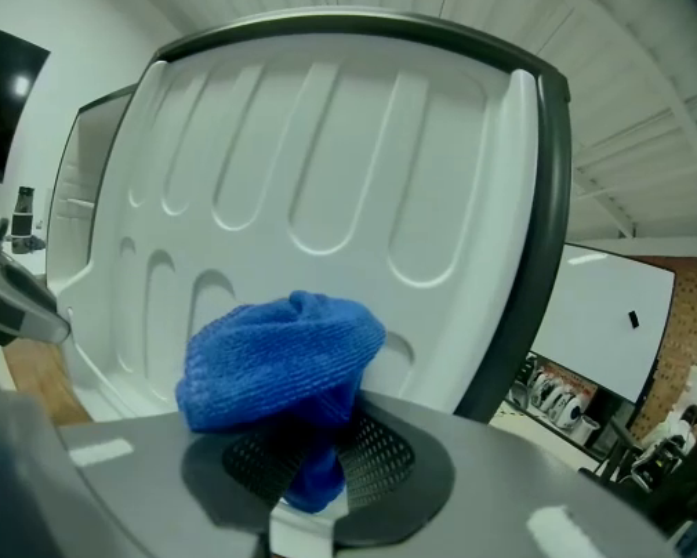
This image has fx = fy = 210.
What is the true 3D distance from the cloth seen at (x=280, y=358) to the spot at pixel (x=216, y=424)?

1.3 inches.

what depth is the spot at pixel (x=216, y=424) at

2.0 inches.

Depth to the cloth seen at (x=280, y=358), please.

2.7 inches.

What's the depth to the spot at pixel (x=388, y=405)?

3.2 inches.

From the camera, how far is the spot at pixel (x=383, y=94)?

4.3 inches.

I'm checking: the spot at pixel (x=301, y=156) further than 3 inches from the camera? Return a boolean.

True

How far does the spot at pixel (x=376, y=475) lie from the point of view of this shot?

2.7 inches.

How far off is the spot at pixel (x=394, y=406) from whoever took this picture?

3.1 inches.

